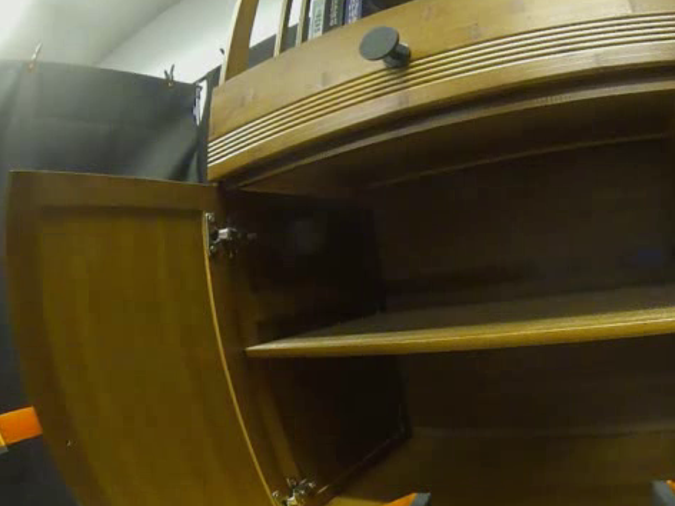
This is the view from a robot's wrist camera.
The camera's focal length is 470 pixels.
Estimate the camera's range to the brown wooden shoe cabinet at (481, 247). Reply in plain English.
Close to 68.3 cm.
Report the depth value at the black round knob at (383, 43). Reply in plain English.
Maybe 38.1 cm.
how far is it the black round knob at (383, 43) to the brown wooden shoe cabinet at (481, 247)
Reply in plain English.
roughly 41.6 cm
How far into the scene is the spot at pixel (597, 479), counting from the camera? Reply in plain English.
45.0 cm from the camera.
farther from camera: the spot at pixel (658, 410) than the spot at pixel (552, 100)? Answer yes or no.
yes
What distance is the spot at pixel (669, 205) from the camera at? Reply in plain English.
The spot at pixel (669, 205) sits about 51.2 cm away.
